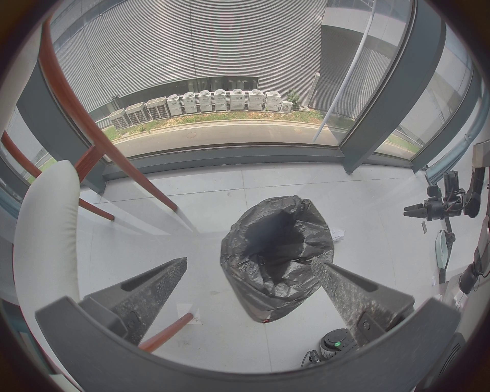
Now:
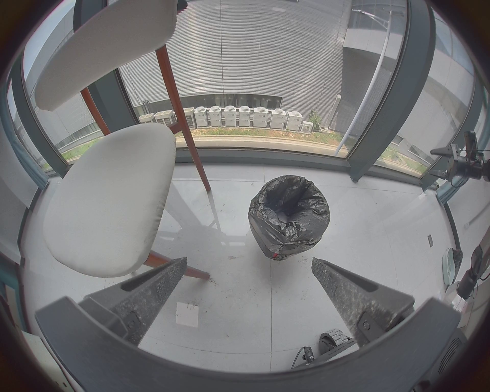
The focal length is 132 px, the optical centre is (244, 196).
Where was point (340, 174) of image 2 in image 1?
[332, 166]
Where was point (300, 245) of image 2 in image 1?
[296, 304]
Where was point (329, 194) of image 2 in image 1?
[323, 191]
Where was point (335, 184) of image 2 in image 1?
[329, 180]
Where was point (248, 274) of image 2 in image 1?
[237, 308]
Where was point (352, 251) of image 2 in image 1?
[351, 259]
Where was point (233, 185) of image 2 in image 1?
[205, 198]
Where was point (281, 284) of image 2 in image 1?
hidden
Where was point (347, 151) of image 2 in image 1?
[340, 138]
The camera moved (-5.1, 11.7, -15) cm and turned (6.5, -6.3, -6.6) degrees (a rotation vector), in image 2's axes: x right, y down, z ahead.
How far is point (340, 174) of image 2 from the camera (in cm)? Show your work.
Same point in image 1: (332, 166)
Lens distortion: too large to triangulate
Estimated depth ~ 80.6 cm
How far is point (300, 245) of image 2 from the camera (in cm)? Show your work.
Same point in image 1: (296, 304)
Lens distortion: too large to triangulate
Estimated depth ~ 32.1 cm
